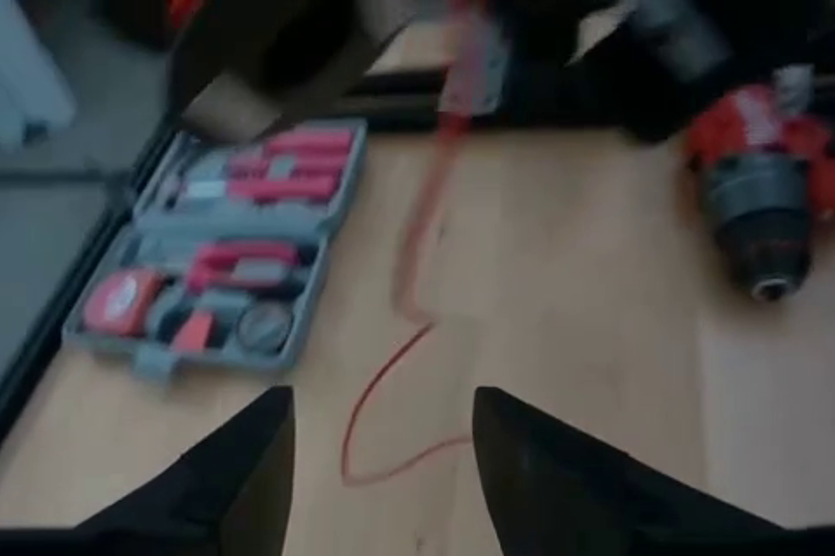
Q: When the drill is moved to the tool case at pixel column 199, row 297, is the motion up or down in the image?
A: down
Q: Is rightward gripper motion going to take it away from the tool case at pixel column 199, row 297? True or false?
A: true
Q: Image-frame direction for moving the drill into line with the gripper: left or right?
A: left
